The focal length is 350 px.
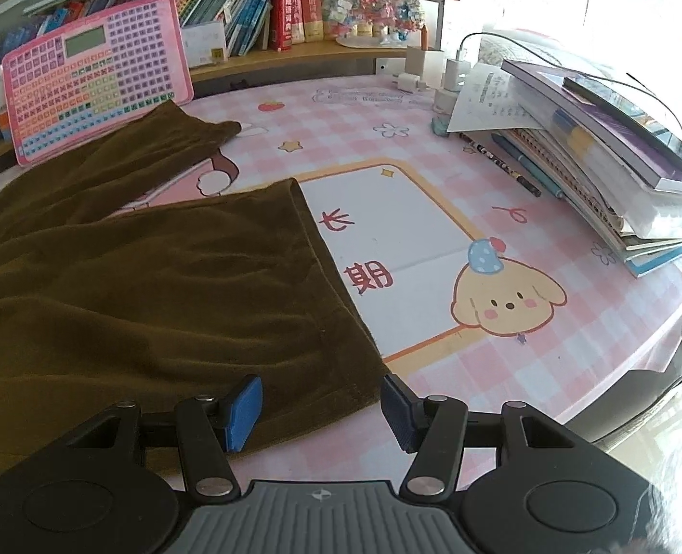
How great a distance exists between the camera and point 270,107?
1.499ft

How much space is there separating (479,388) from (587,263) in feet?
0.590

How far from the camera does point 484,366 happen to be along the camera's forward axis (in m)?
0.200

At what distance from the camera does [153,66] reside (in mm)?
438

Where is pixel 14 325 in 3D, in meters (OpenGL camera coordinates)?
(-0.240, -0.032, -0.182)

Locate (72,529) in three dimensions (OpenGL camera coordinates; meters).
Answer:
(-0.041, -0.039, -0.033)

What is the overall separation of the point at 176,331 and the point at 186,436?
13.9 cm

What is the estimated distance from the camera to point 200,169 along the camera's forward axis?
0.341 m

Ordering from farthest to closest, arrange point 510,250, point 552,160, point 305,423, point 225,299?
point 552,160
point 510,250
point 225,299
point 305,423

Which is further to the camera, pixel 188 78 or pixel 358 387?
pixel 188 78

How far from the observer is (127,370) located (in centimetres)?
17.8

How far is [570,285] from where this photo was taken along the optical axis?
9.80 inches

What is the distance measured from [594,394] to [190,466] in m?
0.244

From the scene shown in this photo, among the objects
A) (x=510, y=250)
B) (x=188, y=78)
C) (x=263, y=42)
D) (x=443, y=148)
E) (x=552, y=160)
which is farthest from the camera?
(x=263, y=42)

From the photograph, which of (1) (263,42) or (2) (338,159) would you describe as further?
(1) (263,42)

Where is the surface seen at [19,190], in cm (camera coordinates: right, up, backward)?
(-40.0, 11.8, -30.7)

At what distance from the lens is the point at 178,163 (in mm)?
336

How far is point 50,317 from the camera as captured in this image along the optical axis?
0.186m

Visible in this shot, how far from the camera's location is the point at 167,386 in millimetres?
173

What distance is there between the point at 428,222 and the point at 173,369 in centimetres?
22.0

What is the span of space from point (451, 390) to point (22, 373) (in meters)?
0.274

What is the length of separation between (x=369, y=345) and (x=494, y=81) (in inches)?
16.51

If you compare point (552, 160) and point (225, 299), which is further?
point (552, 160)
